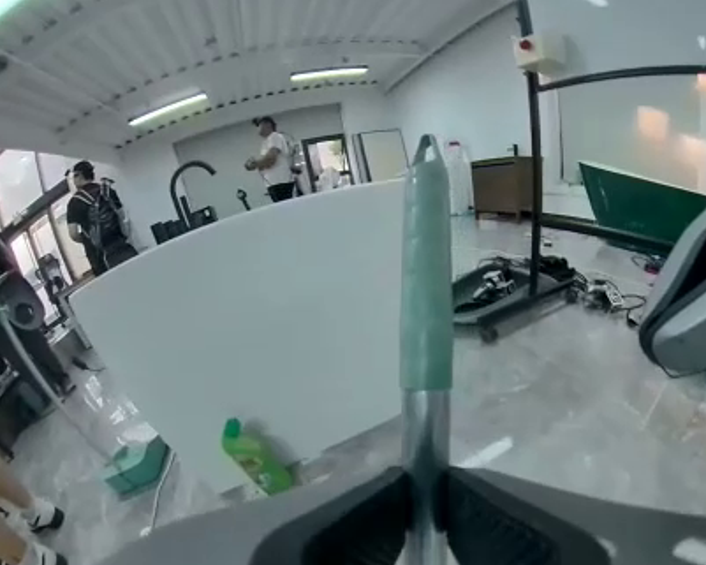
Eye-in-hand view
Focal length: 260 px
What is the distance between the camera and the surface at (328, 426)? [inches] 23.5 in
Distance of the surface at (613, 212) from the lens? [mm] 1499 mm
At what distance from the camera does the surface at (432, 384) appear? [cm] 9.1 cm
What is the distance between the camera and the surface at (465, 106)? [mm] 3550 mm
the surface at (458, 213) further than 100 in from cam yes
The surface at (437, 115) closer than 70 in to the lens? no
